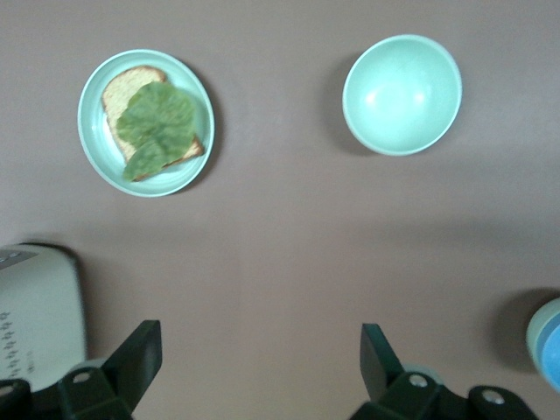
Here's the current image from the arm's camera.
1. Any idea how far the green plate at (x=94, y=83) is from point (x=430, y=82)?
around 45.2 cm
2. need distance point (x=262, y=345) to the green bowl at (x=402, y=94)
around 42.5 cm
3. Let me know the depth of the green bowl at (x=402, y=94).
around 44.1 cm
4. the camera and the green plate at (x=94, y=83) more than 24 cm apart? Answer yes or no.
yes
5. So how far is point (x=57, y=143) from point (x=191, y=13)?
around 28.1 cm
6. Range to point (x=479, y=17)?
around 41.8 cm
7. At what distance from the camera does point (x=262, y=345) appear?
around 54.4 cm
